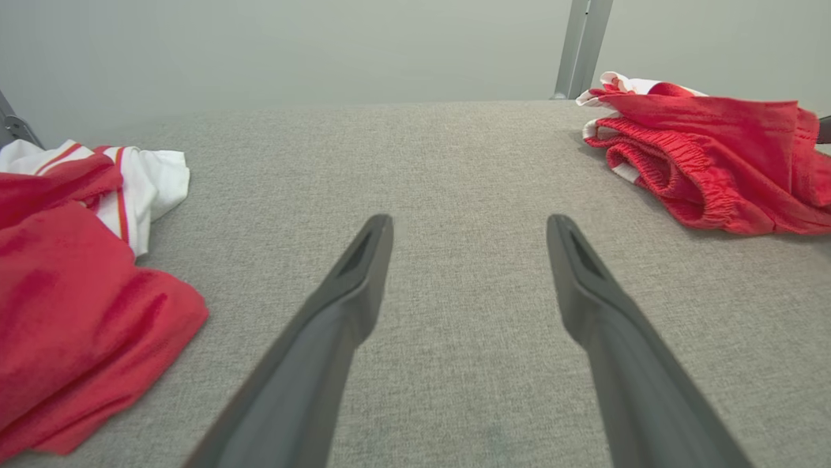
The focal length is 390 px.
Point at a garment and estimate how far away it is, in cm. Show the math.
Pixel: (719, 153)
Opposite edges: (727, 230), (747, 101)
Apparent size = √((747 − 727)² + (230 − 101)²) = 131 px
True size ≈ 8.3 cm
Distance from the camera = focal length × true size / apparent size = 390 × 8.3 / 131 = 24.7 cm
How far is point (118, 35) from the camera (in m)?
0.588
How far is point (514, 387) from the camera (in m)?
0.173
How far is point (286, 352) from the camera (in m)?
0.065
